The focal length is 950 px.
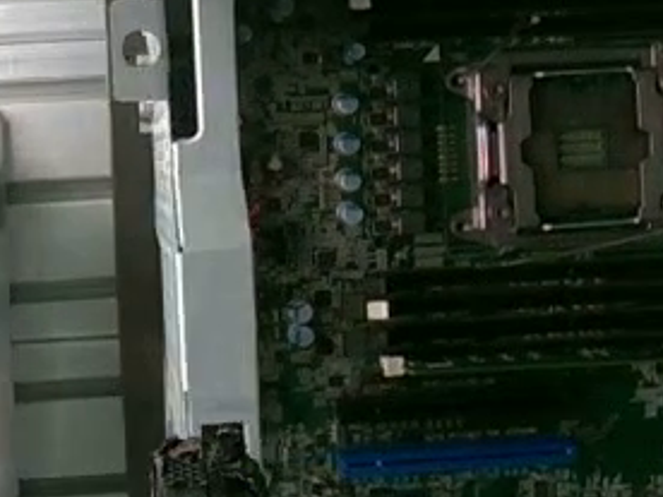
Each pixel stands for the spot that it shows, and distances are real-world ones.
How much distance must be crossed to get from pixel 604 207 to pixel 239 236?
214 mm

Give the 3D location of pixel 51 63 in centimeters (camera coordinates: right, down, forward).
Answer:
(-11.0, -7.3, 35.8)

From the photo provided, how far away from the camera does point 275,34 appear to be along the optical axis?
1.170 ft

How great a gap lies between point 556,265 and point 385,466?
10.2 centimetres

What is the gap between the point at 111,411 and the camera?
37.4cm

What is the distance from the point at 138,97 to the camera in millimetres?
218

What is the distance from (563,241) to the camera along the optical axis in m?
0.38

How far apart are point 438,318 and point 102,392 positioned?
5.30 inches

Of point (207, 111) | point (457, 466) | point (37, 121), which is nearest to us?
point (207, 111)

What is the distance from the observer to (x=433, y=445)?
383 millimetres

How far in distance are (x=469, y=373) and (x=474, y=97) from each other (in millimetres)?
106

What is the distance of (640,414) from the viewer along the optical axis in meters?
0.40

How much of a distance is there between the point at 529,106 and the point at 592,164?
0.111 feet

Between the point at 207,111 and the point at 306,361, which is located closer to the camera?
the point at 207,111

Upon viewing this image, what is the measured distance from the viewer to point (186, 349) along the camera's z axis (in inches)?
8.27

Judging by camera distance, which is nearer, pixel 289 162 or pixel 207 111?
pixel 207 111

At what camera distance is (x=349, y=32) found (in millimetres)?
359

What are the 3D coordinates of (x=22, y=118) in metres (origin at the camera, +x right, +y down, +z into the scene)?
(-0.121, -0.051, 0.357)

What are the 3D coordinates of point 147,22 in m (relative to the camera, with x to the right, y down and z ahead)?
(-0.043, -0.053, 0.217)

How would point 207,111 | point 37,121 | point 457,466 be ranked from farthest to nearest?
1. point 457,466
2. point 37,121
3. point 207,111

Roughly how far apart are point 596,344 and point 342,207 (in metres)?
0.11

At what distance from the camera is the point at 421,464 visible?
0.38 m

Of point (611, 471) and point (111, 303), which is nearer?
point (111, 303)
